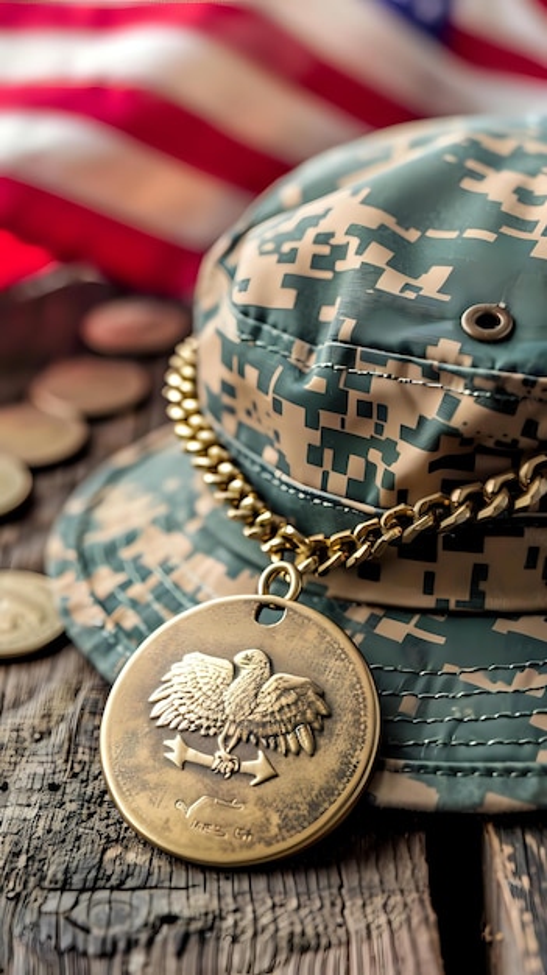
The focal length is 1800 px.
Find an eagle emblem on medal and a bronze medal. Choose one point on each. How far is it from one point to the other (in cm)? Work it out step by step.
Eagle emblem on medal: at (237, 712), depth ≈ 38.3 cm
Bronze medal: at (239, 732), depth ≈ 38.1 cm
Offset in the image plane ≈ 0.4 cm
Depth offset = 38.3 − 38.1 = 0.2 cm
Distance = √(offset in the image plane² + depth offset²) = √(0.4² + 0.2²) = 0.4 cm
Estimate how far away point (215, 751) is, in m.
0.380
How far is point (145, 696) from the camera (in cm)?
39.0
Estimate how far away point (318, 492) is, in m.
0.399
